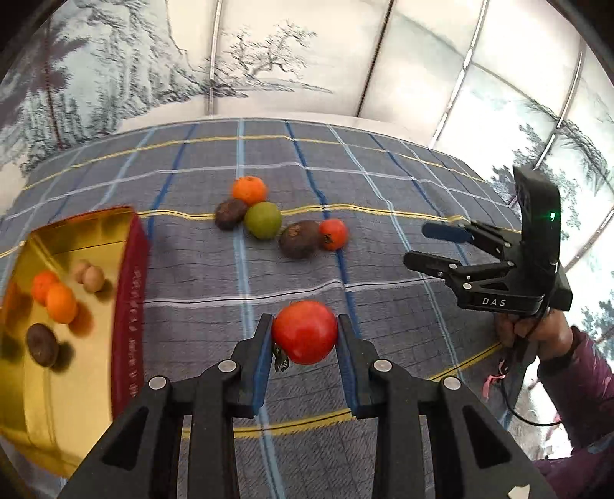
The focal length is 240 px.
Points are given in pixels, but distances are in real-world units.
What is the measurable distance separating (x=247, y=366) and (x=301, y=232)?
0.160m

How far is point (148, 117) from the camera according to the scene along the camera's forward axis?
1.516 feet

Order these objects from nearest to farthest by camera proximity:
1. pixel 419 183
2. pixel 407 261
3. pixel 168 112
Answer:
pixel 407 261
pixel 419 183
pixel 168 112

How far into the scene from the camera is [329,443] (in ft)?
0.445

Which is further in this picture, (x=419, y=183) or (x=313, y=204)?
(x=419, y=183)

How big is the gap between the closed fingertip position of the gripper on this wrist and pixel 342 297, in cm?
9.4

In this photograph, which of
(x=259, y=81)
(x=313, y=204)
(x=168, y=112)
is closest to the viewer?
(x=313, y=204)

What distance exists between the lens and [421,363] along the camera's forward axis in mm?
188

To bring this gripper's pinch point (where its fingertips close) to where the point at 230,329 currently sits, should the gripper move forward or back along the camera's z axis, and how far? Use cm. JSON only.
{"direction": "forward", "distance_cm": 5.0}

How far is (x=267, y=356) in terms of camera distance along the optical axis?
0.088 metres

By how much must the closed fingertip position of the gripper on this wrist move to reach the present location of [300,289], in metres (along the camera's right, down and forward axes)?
(-0.005, -0.009, 0.085)

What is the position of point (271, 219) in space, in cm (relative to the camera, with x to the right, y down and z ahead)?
(-3.3, -4.0, 22.5)

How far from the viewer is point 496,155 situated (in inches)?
28.41

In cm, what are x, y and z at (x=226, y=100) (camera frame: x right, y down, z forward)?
(-22.9, -46.8, 54.6)

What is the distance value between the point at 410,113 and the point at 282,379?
1.015 meters

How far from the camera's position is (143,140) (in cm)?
35.5

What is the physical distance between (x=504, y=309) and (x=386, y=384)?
0.151m

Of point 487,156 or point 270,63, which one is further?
point 487,156

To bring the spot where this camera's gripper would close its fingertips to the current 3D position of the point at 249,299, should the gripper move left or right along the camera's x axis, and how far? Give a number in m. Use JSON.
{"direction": "left", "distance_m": 0.049}

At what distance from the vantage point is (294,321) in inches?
3.91

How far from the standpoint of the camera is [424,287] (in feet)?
0.803

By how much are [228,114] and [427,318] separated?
2.339 feet

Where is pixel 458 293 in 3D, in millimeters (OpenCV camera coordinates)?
(119, 25, 155)

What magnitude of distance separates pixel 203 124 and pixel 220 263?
38.8cm

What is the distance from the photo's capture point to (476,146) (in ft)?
2.570

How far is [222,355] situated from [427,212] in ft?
1.156

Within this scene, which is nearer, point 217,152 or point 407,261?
point 407,261
